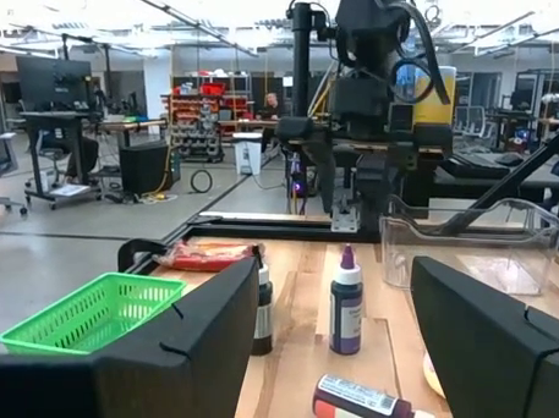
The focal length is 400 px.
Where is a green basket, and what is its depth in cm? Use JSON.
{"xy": [107, 308], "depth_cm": 46.8}
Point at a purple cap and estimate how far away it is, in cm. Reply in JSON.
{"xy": [349, 259], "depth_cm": 41.8}
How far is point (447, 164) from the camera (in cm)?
113.4
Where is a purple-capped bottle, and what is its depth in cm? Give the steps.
Pixel: (345, 285)
Endpoints: (345, 353), (347, 245)
Span in the image = √((347 − 345)² + (353 − 245)²) = 108 px
Real span ≈ 11.6 cm
Depth = focal length × real span / span in the image = 400 × 11.6 / 108 = 43.0 cm
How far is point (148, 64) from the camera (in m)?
5.080
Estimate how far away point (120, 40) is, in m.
4.950
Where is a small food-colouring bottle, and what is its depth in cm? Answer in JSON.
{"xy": [343, 399], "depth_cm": 31.8}
